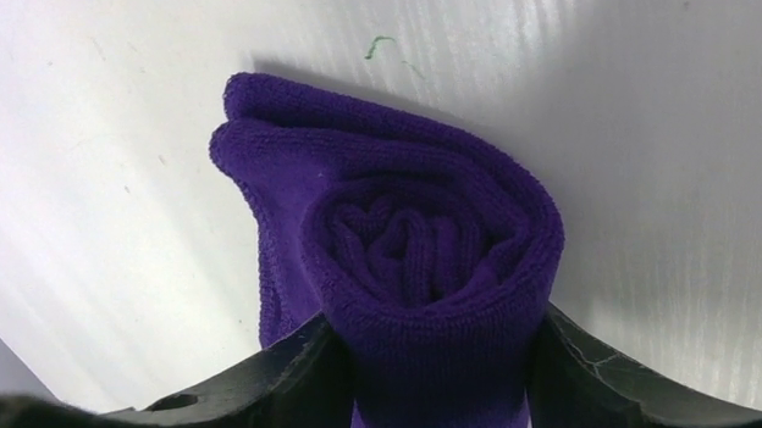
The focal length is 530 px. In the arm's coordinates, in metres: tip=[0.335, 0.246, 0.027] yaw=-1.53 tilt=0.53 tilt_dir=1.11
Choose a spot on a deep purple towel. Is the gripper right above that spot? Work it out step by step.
Deep purple towel: pixel (409, 221)
Spot straight below the gripper: (438, 301)
Gap right in the picture ≈ -0.005 m
Gap up in the picture ≈ 0.028 m
Picture right, in the arm's axes = (cos(yaw), sin(yaw)) = (cos(-1.53), sin(-1.53)) = (0.041, -0.999)
Picture up, in the arm's axes = (-sin(yaw), cos(yaw)) = (0.999, 0.041)
Move = gap right × picture right + gap up × picture up = -0.005 × (0.041, -0.999) + 0.028 × (0.999, 0.041) = (0.028, 0.006) m
Target = tip + move = (0.335, 0.246) + (0.028, 0.006) = (0.363, 0.252) m
Length of the move = √(0.028² + 0.006²) = 0.029 m
Lined up (within 0.02 m)? 0.029 ≥ 0.02, so no
